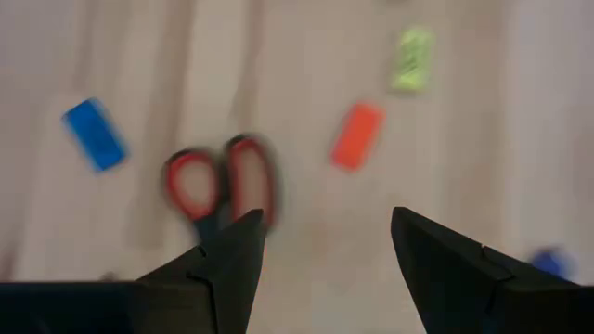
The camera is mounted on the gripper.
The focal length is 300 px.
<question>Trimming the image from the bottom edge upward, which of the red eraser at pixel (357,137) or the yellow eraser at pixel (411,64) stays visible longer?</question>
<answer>The yellow eraser</answer>
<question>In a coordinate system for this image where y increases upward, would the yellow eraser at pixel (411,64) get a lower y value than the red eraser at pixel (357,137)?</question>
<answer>No</answer>
